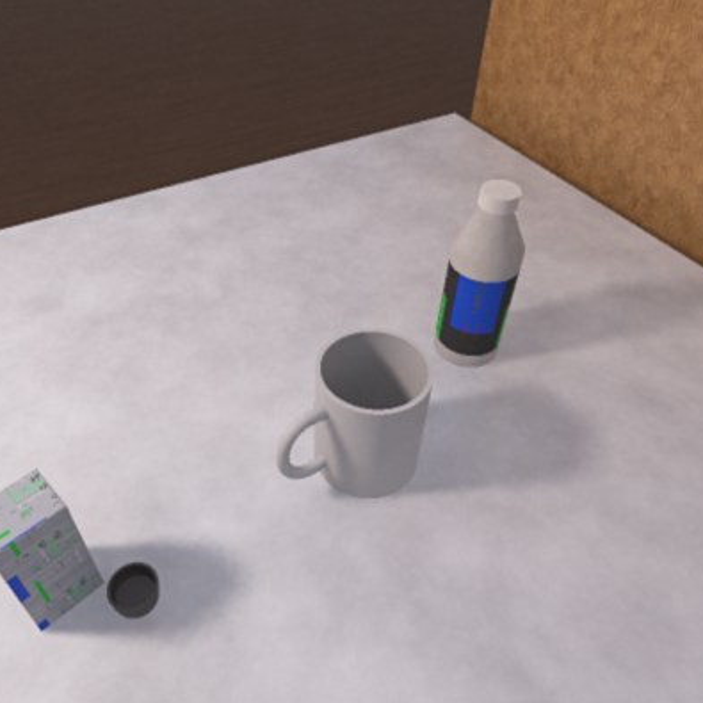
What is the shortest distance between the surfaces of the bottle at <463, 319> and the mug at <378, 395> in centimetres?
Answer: 9.0 centimeters
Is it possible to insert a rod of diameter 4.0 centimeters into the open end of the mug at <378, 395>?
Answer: yes
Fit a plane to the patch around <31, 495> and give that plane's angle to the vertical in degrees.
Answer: 90 degrees
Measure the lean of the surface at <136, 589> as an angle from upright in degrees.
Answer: 90 degrees
